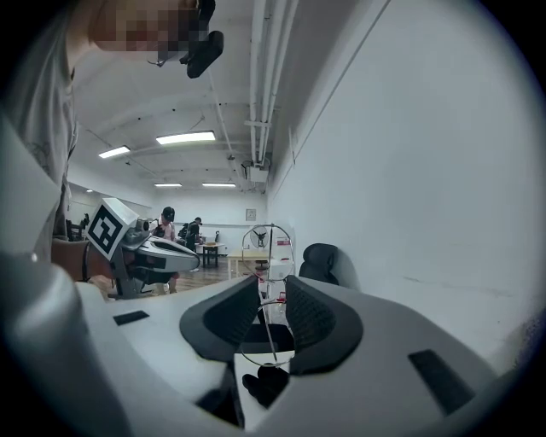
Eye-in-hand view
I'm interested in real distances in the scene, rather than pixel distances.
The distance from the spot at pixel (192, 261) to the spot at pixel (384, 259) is 59.1 cm.
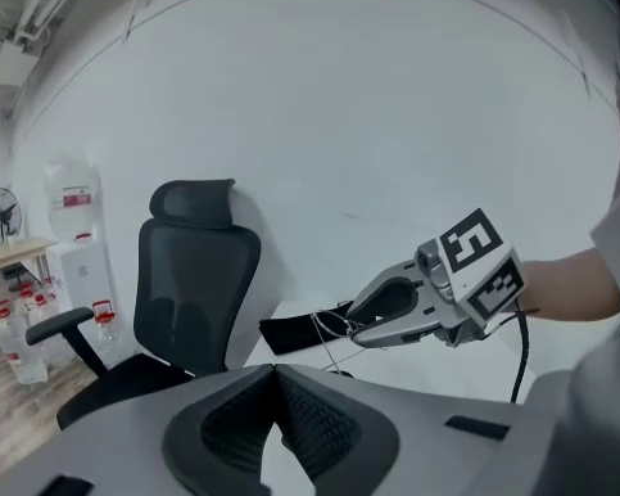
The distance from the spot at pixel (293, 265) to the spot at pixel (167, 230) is 47.6 cm.
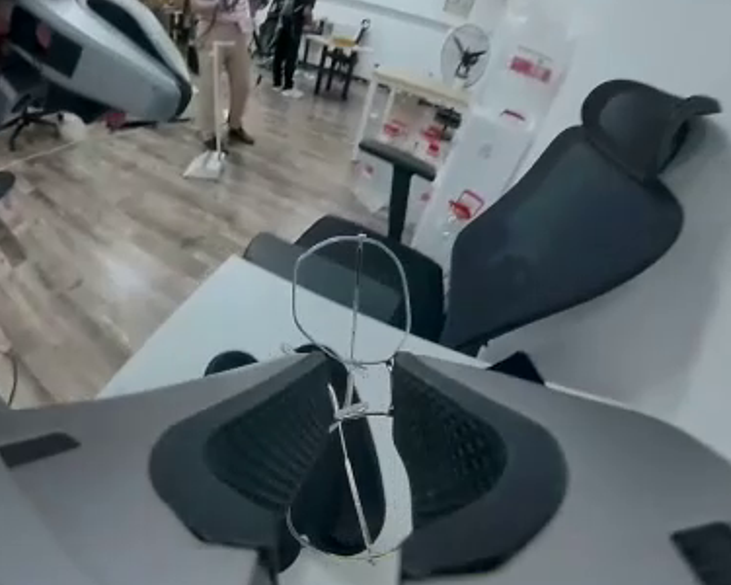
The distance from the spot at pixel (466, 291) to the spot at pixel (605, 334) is 33.6 cm.
